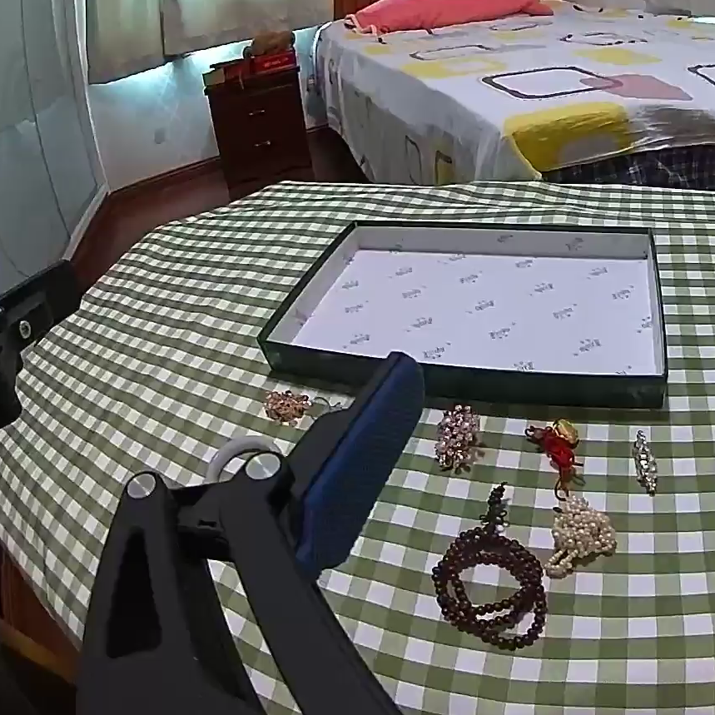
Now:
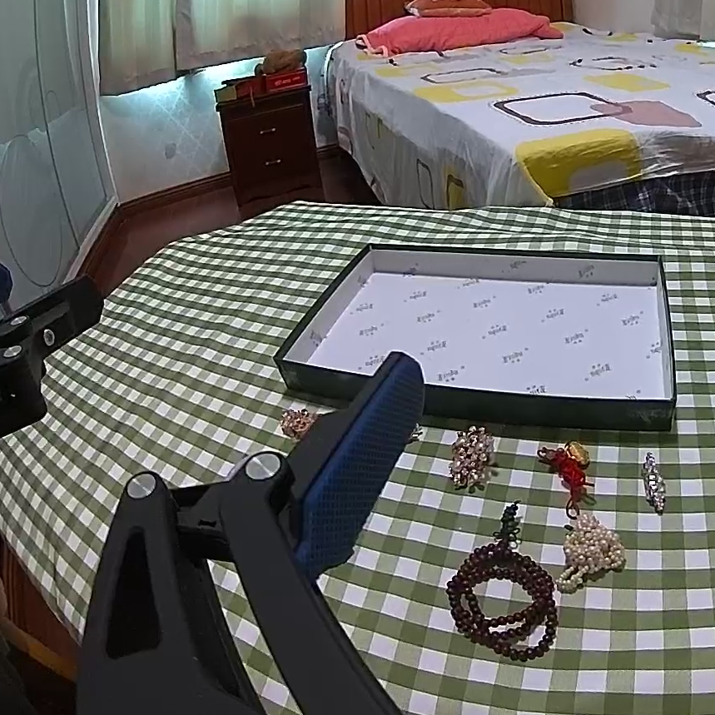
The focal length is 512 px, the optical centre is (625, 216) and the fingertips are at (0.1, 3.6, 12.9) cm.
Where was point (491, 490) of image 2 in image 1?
[478, 472]
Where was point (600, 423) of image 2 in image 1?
[589, 400]
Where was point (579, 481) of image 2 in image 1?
[568, 461]
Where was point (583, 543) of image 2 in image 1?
[572, 526]
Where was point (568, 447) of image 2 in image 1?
[557, 425]
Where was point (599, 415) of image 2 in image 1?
[589, 392]
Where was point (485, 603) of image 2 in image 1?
[472, 589]
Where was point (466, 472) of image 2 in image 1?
[452, 452]
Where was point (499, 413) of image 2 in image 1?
[486, 391]
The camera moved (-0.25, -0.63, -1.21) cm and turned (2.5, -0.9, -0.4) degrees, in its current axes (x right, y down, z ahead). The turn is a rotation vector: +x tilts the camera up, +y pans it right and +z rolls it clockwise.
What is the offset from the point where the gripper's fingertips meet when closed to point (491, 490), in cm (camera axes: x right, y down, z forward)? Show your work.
In image 1: (478, 472)
Lens distortion: large, but it has little effect on this depth
With the camera's turn undone = (478, 472) rotated by (-2.5, 0.9, 0.4) degrees = (481, 498)
Shift in x = 481 - 491 = -10 px
Pixels from centre = 481 - 625 = -144 px
Depth = (focal length * move right - pixels from centre * move ahead) / shift = (512 * (-0.25) - (-144) * (-1.21)) / (-10) = (-128 - 174.24) / (-10) = -302.24 / (-10) = 30.2 cm
Right of the camera ~ -9.0 cm
Down from the camera ~ 18.5 cm
Offset = (right, down, depth) - fingertips = (-9.0, 18.5, 30.2) - (0.1, 3.6, 12.9) = (-9.1, 14.9, 17.3) cm
Would closing now pinch that exact spot? no
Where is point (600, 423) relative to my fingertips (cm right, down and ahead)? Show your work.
In image 1: (589, 400)
Lens distortion: small
With the camera's turn undone = (589, 400) rotated by (-2.5, 0.9, 0.4) degrees = (595, 425)
Shift in x = 595 - 600 = -5 px, too small to triangulate
Depth ~ 35.1 cm
Right of the camera ~ -1.8 cm
Down from the camera ~ 15.0 cm
Offset = (right, down, depth) - fingertips = (-1.8, 15.0, 35.1) - (0.1, 3.6, 12.9) = (-1.9, 11.4, 22.2) cm
Would closing now pinch that exact spot? no
